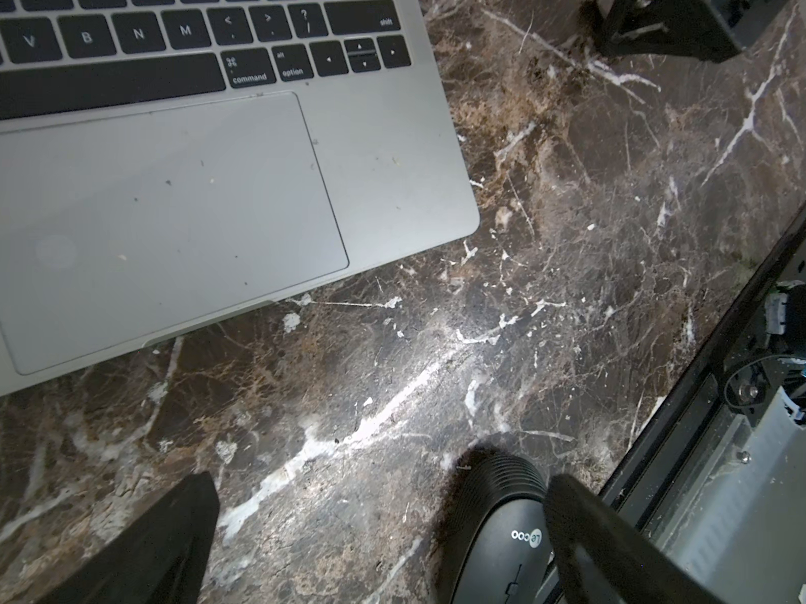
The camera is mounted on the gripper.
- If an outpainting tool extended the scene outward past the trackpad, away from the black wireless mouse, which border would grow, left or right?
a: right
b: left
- b: left
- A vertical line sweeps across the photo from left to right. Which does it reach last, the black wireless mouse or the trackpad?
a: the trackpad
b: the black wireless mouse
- b: the black wireless mouse
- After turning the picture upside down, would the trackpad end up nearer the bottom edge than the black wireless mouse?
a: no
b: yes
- b: yes
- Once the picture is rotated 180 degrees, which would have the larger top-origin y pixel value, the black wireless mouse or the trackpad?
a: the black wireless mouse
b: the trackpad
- b: the trackpad
